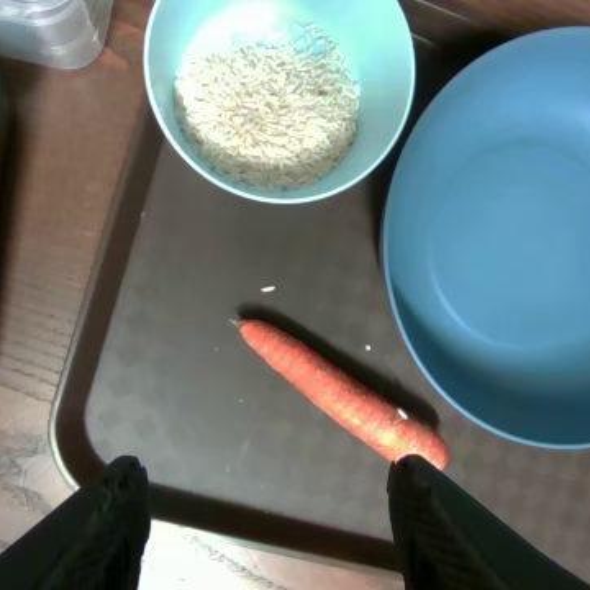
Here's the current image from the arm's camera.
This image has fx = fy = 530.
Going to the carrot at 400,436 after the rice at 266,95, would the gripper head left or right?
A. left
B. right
B. right
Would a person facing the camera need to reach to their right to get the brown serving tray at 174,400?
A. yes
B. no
A. yes
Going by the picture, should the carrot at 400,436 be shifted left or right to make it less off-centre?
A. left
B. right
A. left
